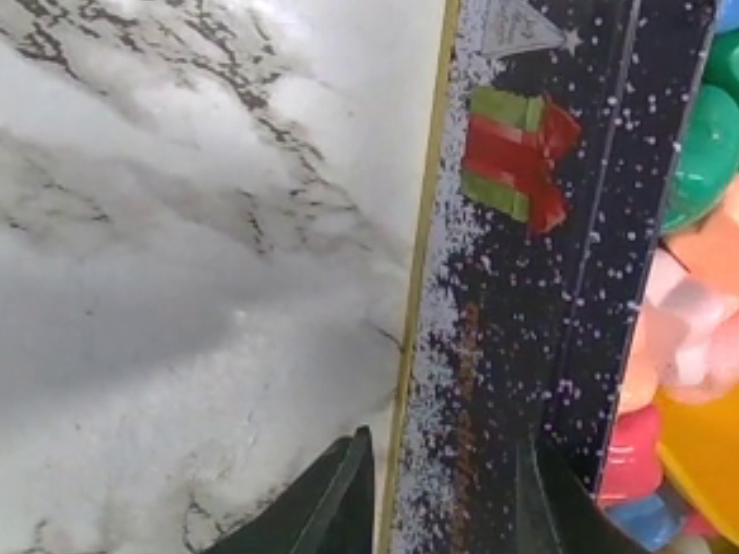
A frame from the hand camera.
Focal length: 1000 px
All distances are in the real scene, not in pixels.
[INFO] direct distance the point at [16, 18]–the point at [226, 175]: 3.6 cm
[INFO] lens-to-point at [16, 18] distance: 13.8 cm
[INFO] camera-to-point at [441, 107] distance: 16.8 cm
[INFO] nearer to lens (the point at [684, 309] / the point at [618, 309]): the point at [618, 309]
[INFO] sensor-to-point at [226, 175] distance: 15.8 cm
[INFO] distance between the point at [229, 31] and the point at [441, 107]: 3.7 cm
